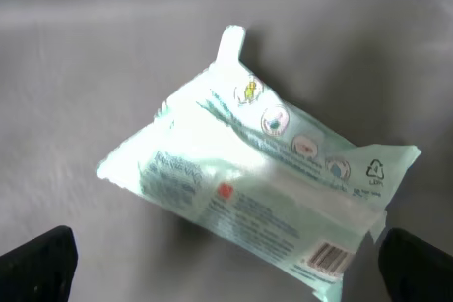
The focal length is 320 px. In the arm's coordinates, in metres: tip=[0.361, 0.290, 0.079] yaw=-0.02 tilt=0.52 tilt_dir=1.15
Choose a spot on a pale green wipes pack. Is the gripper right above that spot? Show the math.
Pale green wipes pack: at (235, 161)
Spot straight below the gripper: (206, 220)
Offset right in the image ≈ 0.011 m
Offset up in the image ≈ 0.023 m
Image right, in the arm's axes = (cos(yaw), sin(yaw)) = (cos(-0.02), sin(-0.02)) = (1.000, -0.020)
Image up, in the arm's axes = (-sin(yaw), cos(yaw)) = (0.020, 1.000)
Move = offset right × image right + offset up × image up = 0.011 × (1.000, -0.020) + 0.023 × (0.020, 1.000) = (0.011, 0.023) m
Target = tip + move = (0.361, 0.290) + (0.011, 0.023) = (0.372, 0.313) m
Distance to move = √(0.011² + 0.023²) = 0.025 m
Lined up (within 0.02 m)? 0.025 ≥ 0.02, so no
